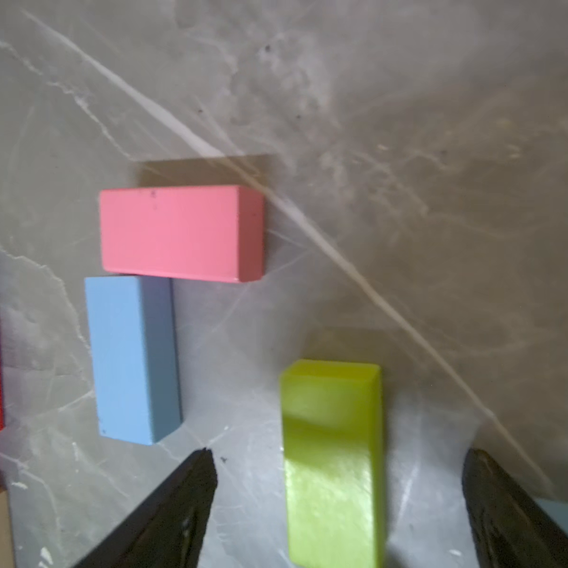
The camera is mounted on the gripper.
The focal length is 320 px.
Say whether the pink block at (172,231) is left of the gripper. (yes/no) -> yes
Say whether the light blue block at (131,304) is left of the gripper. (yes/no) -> yes
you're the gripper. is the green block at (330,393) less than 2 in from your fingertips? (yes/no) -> yes
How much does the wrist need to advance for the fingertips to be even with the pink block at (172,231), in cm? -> 4.1 cm
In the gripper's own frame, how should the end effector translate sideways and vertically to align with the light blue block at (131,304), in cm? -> left: 7.6 cm, up: 2.9 cm
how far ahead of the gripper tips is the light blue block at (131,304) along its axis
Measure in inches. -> 1.6 in
